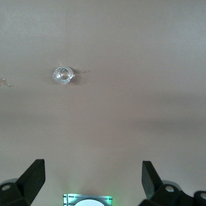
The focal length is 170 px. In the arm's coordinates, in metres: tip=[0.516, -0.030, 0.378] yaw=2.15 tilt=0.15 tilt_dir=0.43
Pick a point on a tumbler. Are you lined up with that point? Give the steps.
Tumbler: at (62, 75)
Spot straight below the gripper: (103, 90)
Offset right in the picture ≈ -0.128 m
Offset up in the picture ≈ 0.050 m
Picture right, in the arm's axes = (cos(yaw), sin(yaw)) = (cos(2.15), sin(2.15)) = (-0.547, 0.837)
Picture up, in the arm's axes = (-sin(yaw), cos(yaw)) = (-0.837, -0.547)
Move = offset right * picture right + offset up * picture up = -0.128 * (-0.547, 0.837) + 0.050 * (-0.837, -0.547) = (0.028, -0.134) m
Goal = tip + move = (0.516, -0.030) + (0.028, -0.134) = (0.544, -0.164) m
Distance to move = sqrt(0.028^2 + (-0.134)^2) = 0.137 m
Lined up (within 0.02 m)? 0.137 >= 0.02, so no
